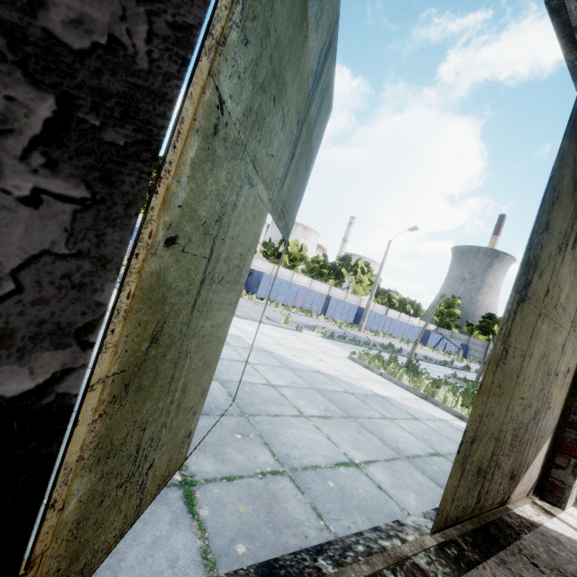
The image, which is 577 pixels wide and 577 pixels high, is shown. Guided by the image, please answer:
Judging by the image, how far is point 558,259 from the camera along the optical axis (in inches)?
110

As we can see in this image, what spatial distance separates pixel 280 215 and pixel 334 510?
8.66ft

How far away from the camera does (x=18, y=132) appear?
19.6 inches

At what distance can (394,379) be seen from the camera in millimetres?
8625

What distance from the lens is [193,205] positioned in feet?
3.74

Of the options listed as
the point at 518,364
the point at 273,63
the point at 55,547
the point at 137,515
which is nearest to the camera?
the point at 55,547

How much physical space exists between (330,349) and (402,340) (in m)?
24.7

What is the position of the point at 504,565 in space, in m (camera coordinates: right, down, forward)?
(1.75, 2.25, 2.34)

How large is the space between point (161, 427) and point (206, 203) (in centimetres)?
122

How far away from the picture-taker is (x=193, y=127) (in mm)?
976

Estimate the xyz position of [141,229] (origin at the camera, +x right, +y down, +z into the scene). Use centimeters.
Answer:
(-46, -18, 89)

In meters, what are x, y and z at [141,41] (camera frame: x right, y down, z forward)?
(-0.29, -0.48, 0.57)

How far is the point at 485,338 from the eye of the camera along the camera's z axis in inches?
1956

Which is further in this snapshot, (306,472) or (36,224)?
(306,472)

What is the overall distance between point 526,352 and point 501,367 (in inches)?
19.3

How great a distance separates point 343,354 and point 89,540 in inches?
396

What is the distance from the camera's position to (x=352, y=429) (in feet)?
14.0

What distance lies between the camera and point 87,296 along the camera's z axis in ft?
1.94

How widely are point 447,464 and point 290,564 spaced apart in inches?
132

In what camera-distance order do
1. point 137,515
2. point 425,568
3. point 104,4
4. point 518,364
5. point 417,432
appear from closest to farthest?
point 104,4
point 137,515
point 425,568
point 518,364
point 417,432

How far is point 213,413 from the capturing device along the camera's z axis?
3395 millimetres

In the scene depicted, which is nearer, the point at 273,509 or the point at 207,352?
the point at 207,352

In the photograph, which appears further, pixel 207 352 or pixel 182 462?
pixel 182 462
